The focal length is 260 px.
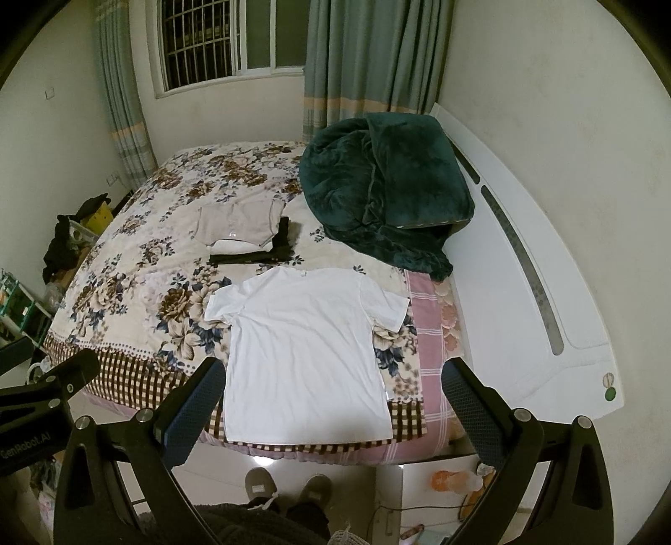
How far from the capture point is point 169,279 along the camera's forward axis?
92.3 cm

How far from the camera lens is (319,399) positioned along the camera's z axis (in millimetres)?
745

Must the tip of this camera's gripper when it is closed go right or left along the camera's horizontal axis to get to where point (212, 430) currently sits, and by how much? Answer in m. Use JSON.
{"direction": "left", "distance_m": 0.361}

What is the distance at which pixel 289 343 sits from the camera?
83.8 cm

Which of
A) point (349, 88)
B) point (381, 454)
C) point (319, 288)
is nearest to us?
point (381, 454)

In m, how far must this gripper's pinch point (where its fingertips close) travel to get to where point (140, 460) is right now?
0.10

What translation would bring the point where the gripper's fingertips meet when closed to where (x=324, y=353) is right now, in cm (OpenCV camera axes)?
(-2.4, 18.3, 70.3)

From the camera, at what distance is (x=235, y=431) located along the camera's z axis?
2.144 ft

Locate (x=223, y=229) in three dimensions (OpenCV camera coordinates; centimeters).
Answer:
(-48.0, -24.5, 108.4)

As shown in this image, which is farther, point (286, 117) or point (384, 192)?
point (286, 117)

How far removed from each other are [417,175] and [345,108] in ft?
3.08

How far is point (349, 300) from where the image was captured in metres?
0.95

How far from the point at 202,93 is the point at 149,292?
1734 millimetres

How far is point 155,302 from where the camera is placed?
857mm

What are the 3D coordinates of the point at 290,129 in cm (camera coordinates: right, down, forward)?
(-32.3, -123.6, 181.5)

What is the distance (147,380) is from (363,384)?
2.382 feet

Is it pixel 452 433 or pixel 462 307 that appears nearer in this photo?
pixel 452 433

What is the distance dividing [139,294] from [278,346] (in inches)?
25.06

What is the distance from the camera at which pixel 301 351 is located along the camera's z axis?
0.83m

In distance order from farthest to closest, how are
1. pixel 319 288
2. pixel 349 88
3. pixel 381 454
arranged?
pixel 349 88 → pixel 319 288 → pixel 381 454

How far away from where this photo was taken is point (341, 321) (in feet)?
2.96

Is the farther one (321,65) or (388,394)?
(321,65)

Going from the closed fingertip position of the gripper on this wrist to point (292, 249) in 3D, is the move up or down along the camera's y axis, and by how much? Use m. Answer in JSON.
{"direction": "up", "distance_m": 0.184}

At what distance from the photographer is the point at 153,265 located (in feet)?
3.14

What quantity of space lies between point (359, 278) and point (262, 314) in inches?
15.10

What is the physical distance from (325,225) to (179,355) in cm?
79.9

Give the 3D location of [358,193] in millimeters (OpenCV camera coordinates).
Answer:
(114, -388, 1065)
